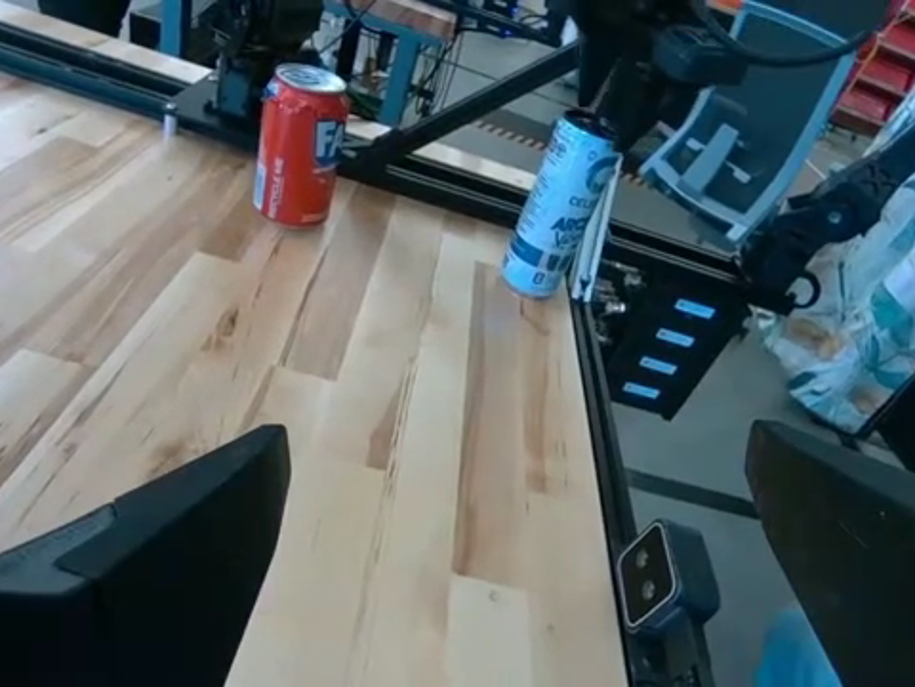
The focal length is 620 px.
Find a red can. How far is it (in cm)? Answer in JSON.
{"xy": [307, 92], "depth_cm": 47.0}
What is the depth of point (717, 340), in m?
0.737
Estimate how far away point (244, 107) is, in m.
0.610
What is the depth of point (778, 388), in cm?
241.9
